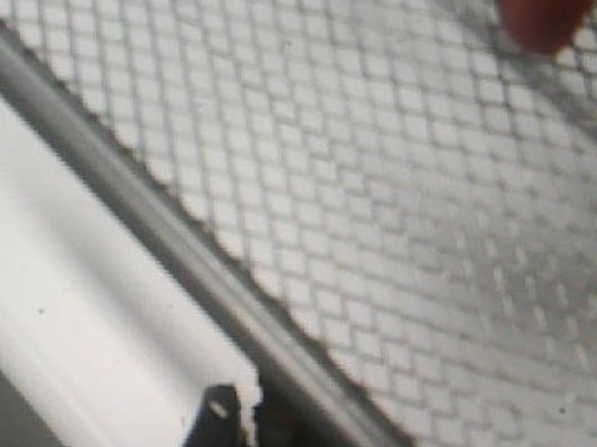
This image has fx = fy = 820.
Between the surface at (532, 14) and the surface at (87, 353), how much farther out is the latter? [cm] 5.8 centimeters.
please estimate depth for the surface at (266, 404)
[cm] 10.4 centimeters.
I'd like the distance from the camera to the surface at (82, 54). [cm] 19.5 centimeters.
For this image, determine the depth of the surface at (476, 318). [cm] 18.1 centimeters.
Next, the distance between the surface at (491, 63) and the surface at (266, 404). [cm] 12.4 centimeters.
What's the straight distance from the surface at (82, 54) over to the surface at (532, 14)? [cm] 11.6 centimeters.
